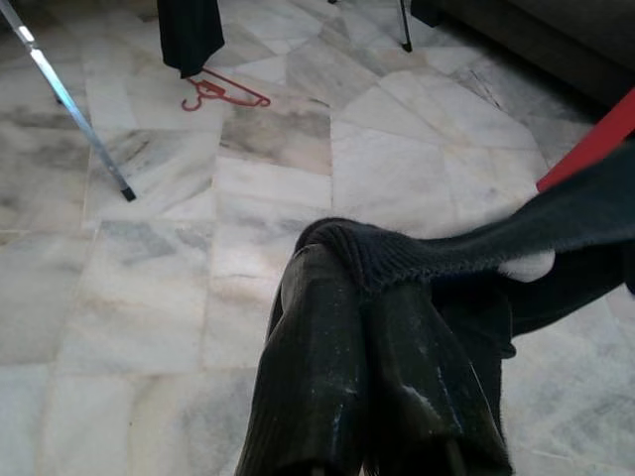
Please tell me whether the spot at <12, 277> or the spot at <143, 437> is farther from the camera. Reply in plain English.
The spot at <12, 277> is the more distant one.
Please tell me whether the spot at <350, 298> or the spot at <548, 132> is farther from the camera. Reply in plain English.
The spot at <548, 132> is the more distant one.
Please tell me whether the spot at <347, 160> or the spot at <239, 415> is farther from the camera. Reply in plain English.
The spot at <347, 160> is the more distant one.
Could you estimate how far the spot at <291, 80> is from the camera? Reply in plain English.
Approximately 117.1 cm.
